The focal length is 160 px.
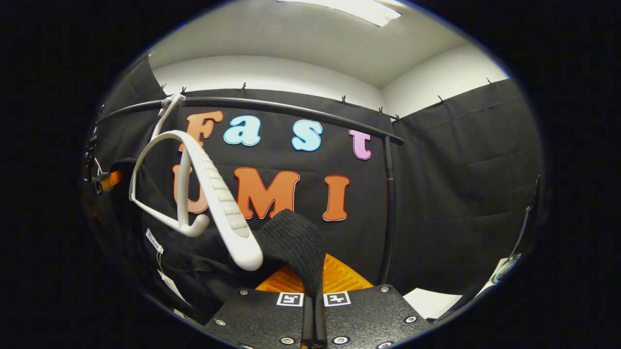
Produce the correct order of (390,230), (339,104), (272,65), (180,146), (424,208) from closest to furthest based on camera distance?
(390,230)
(180,146)
(424,208)
(339,104)
(272,65)

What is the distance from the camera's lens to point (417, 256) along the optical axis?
2.588ft

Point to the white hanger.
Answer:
(213, 194)

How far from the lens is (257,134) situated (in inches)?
34.91

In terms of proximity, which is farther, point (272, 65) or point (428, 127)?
point (272, 65)

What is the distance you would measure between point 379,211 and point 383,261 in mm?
819

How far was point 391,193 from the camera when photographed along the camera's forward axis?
0.27 meters

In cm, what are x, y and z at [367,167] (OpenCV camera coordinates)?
(39.3, -8.5, 104.3)

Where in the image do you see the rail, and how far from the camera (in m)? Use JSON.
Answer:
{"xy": [272, 104], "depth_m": 0.203}

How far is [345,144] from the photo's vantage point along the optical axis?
3.361ft

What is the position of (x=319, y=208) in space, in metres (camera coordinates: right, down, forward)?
(0.046, 0.200, 0.892)

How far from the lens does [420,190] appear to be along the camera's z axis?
0.94m

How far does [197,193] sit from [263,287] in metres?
0.87

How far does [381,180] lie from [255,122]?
3.216 ft

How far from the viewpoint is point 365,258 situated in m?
0.91

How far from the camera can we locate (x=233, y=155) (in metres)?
0.81

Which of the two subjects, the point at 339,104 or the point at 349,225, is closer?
the point at 349,225

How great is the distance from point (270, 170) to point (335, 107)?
792mm

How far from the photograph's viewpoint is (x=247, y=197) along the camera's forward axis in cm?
78.5
